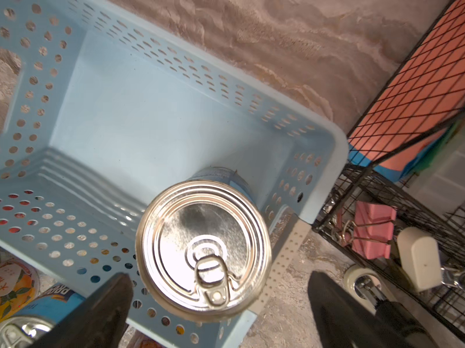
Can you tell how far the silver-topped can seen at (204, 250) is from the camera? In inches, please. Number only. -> 4.9
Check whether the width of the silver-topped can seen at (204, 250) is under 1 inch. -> no
